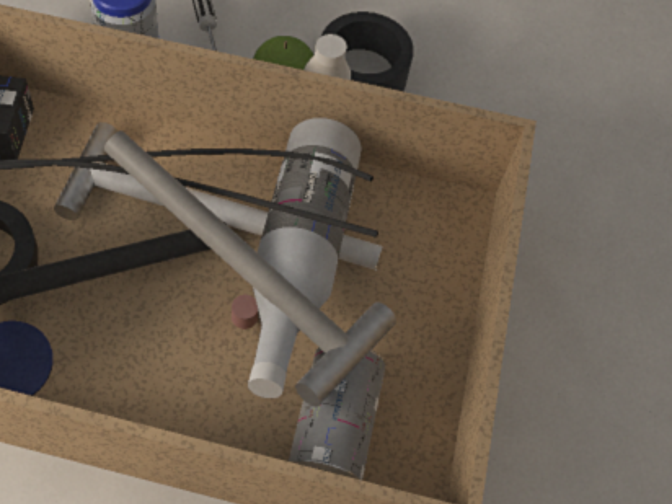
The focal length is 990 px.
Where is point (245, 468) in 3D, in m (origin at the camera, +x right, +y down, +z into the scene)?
(-0.072, 0.173, 0.790)

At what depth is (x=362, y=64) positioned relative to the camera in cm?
114.7

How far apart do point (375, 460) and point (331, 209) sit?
9.27 inches

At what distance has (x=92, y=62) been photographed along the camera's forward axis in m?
1.022

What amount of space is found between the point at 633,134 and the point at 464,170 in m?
0.219

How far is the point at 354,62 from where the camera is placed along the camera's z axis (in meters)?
1.147

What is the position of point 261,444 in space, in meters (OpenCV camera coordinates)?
(-0.068, 0.176, 0.909)

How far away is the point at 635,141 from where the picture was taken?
112.8cm

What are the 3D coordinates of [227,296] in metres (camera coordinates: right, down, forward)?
(-0.108, 0.044, 0.980)

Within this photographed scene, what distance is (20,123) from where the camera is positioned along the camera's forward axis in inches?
40.42

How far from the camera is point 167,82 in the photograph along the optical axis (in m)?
1.025

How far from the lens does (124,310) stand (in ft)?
3.154

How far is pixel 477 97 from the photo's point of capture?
1139 mm

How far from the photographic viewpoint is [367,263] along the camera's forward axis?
995 millimetres
